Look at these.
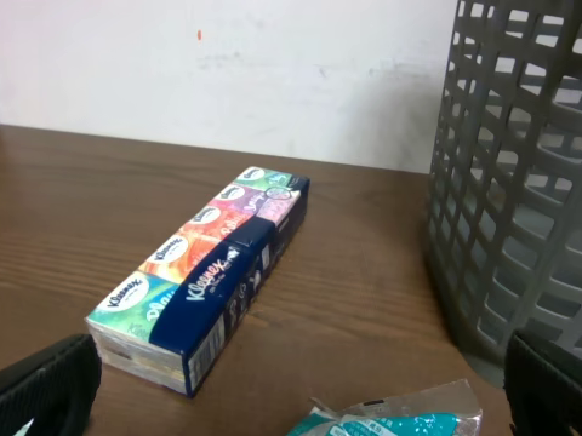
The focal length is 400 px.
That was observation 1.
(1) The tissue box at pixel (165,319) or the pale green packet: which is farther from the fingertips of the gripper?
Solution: the tissue box
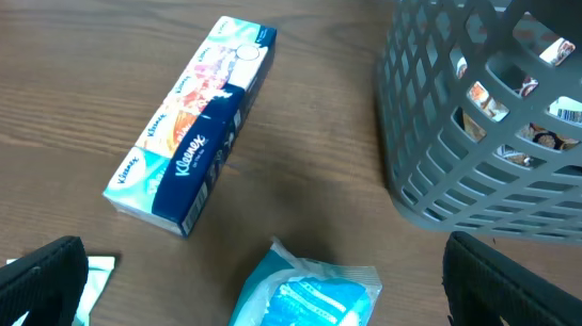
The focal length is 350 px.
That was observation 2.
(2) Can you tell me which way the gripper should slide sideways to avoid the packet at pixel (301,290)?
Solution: left
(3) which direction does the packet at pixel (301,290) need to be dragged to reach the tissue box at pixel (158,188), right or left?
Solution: left
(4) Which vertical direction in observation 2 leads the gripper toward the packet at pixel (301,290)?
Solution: down
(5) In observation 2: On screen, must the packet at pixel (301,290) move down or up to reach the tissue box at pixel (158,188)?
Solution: up
